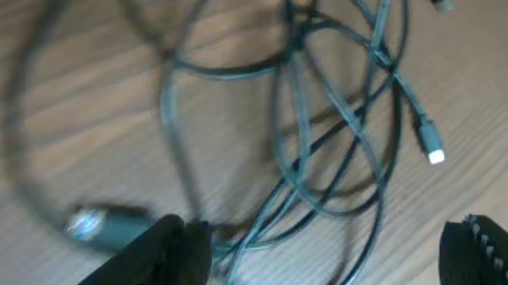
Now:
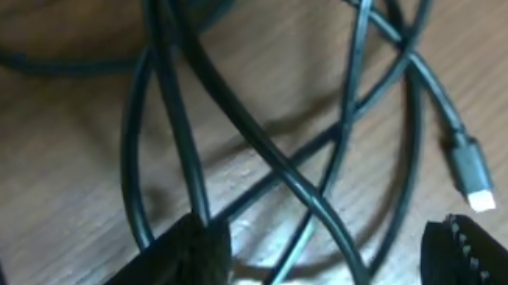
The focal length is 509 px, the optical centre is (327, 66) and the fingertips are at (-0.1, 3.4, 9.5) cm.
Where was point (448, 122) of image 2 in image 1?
[416, 112]
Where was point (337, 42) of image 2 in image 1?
[357, 67]
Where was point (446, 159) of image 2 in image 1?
[416, 133]
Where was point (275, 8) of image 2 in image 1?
[324, 48]
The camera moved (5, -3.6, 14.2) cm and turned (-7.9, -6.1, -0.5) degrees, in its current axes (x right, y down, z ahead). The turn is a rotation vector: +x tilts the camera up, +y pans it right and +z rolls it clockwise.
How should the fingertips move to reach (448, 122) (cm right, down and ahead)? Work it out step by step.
Same point in image 1: (416, 112)
Lens distortion: small
Without the rotation = (416, 112) rotated by (7.9, 6.1, 0.5) degrees = (473, 43)
Disparity in y = 43 - 122 = -79 px
Pixels from centre = 43 - 66 = -23 px
Depth = (focal length * move down - pixels from centre * move ahead) / disparity = (509 * (-3.6) - (-23) * 14.2) / (-79) = (-1832.4 - (-326.6)) / (-79) = -1505.8 / (-79) = 19.1 cm
Right of the camera = (x - centre x) * depth / focal length = (448 - 327) * 19.1 / 509 = 4.5 cm
Down from the camera = (y - centre y) * depth / focal length = (122 - 66) * 19.1 / 509 = 2.1 cm
From the fingertips = (right, down, depth) - fingertips = (4.5, 2.1, 19.1) - (-0.1, 3.4, 9.5) = (4.6, -1.3, 9.6) cm
Between the fingers? no
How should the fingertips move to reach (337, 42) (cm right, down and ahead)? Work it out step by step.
Same point in image 1: (357, 67)
Lens distortion: small
Without the rotation = (357, 67) rotated by (7.9, 6.1, 0.5) degrees = (413, -4)
Disparity in x = 413 - 337 = 76 px
Pixels from centre = 413 - 327 = 86 px
Depth = (focal length * move right - pixels from centre * move ahead) / disparity = (509 * 5 - 86 * 14.2) / 76 = (2545 - 1221.2) / 76 = 1323.8 / 76 = 17.4 cm
Right of the camera = (x - centre x) * depth / focal length = (337 - 327) * 17.4 / 509 = 0.3 cm
Down from the camera = (y - centre y) * depth / focal length = (42 - 66) * 17.4 / 509 = -0.8 cm
From the fingertips = (right, down, depth) - fingertips = (0.3, -0.8, 17.4) - (-0.1, 3.4, 9.5) = (0.4, -4.2, 7.9) cm
Between the fingers? no
